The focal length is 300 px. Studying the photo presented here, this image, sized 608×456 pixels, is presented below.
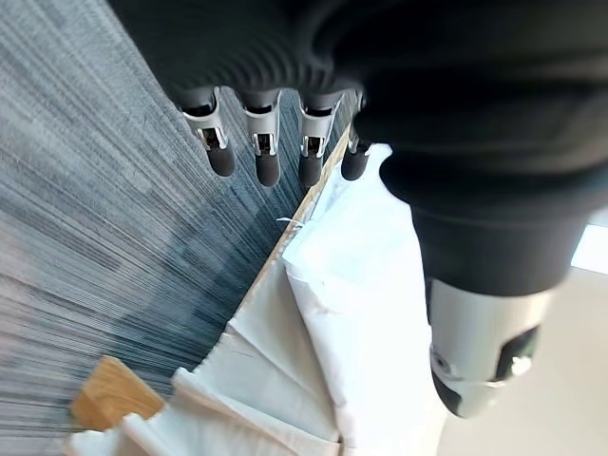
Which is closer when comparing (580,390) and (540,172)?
(540,172)

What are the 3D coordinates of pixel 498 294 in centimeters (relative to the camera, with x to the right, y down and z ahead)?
(4.9, 1.3, 7.7)

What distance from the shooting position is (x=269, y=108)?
0.131 meters

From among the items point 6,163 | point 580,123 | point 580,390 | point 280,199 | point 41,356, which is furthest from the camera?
point 580,390

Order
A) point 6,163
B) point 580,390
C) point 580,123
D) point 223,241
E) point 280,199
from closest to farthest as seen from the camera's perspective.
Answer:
1. point 580,123
2. point 6,163
3. point 223,241
4. point 280,199
5. point 580,390

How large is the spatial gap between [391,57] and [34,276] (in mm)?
758

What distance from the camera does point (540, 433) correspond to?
4.277ft

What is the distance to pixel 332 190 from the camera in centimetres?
75.3

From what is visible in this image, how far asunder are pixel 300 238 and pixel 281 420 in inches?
14.32

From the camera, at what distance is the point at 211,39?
0.068m

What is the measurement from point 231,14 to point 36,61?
26.20 inches

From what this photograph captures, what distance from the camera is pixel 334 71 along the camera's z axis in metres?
0.070

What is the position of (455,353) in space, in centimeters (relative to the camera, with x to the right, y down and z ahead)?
(4.6, 3.5, 9.5)

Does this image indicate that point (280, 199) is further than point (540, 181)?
Yes

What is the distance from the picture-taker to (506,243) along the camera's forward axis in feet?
0.237

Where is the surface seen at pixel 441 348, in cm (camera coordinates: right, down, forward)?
(4.3, 3.4, 9.7)

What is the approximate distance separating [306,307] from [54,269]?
513 mm

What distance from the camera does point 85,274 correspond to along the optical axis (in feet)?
2.116

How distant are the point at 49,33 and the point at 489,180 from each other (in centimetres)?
72.8

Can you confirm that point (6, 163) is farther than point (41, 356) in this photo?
No

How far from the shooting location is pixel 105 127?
60.0 cm

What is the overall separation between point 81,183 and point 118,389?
0.466 m

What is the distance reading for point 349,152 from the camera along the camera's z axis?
13.6 centimetres
